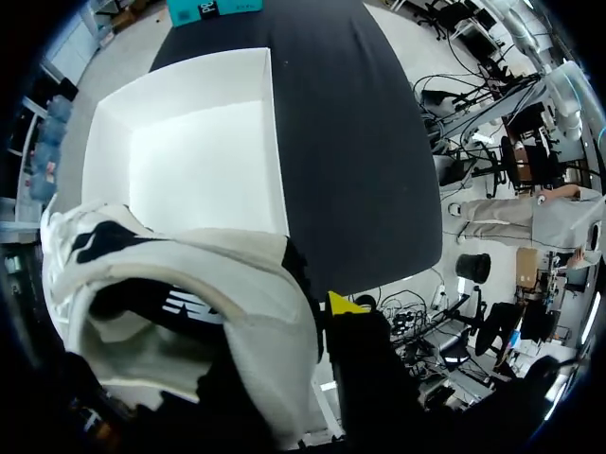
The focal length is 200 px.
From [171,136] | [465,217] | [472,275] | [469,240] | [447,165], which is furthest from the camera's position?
[469,240]

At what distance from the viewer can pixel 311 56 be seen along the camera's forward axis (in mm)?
357

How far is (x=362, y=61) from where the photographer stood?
15.12 inches

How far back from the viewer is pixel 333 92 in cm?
36.6

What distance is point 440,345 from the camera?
99.1 cm

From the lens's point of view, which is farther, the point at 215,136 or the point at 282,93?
the point at 282,93

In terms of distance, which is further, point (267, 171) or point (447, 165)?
point (447, 165)

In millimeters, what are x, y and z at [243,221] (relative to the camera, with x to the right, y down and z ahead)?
(-107, -2, 325)

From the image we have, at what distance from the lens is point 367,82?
0.385m

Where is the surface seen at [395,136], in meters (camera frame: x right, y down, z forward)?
(0.201, -0.197, 0.395)

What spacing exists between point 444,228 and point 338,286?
1461mm

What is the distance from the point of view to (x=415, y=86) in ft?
3.047

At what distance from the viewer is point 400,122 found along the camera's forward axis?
400 millimetres

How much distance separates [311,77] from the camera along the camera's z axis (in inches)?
14.03

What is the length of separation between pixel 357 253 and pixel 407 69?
193.1cm

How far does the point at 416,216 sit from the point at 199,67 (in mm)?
502

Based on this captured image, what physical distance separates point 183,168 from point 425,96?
1.400 meters
